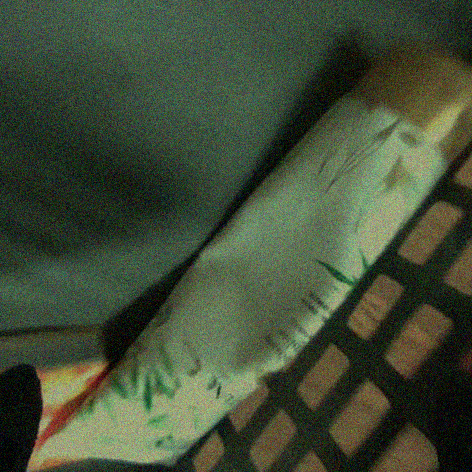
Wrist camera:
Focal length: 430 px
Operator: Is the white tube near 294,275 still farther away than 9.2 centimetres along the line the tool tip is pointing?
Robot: no
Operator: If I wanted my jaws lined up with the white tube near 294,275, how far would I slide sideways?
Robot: right: 2.4 centimetres
